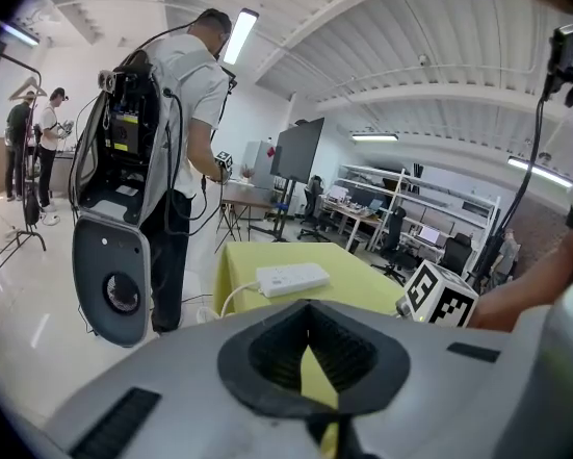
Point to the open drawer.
not in the image
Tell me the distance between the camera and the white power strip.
0.42 m
